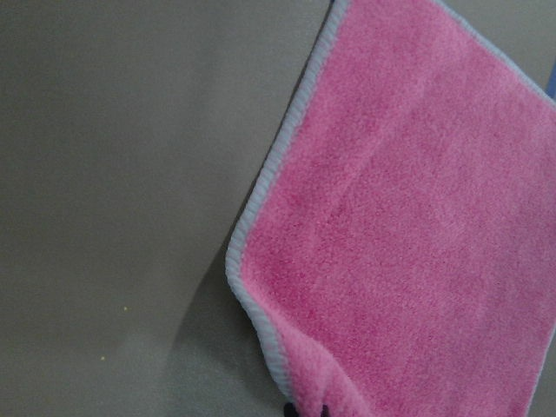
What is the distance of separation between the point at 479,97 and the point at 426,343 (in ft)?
0.455

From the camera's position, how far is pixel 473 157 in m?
0.225

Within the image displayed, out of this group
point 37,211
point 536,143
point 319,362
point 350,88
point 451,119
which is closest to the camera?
point 37,211

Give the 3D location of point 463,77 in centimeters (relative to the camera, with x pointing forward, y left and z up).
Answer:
(21.6, -10.0, 7.1)

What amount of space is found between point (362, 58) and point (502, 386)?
223 millimetres

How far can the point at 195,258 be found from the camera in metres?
0.166

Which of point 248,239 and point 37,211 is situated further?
point 248,239

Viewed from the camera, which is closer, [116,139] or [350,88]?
[116,139]

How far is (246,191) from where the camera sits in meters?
0.172

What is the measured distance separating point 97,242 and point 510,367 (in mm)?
259

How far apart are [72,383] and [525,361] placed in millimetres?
270

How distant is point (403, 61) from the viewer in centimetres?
19.8

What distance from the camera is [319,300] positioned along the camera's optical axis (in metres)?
0.189

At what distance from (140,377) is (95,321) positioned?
0.030m

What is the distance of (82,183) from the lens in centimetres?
14.6

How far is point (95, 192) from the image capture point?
14.8cm

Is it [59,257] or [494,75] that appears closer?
[59,257]

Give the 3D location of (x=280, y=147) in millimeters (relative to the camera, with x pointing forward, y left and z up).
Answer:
(176, -1, 27)

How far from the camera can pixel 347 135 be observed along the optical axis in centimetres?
18.9

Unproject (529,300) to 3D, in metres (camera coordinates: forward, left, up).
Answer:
(0.260, -0.163, -0.058)

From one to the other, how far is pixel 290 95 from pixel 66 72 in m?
0.087

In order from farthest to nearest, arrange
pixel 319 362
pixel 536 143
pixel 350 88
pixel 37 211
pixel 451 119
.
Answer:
pixel 536 143 → pixel 451 119 → pixel 350 88 → pixel 319 362 → pixel 37 211

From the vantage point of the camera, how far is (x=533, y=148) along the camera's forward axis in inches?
9.65
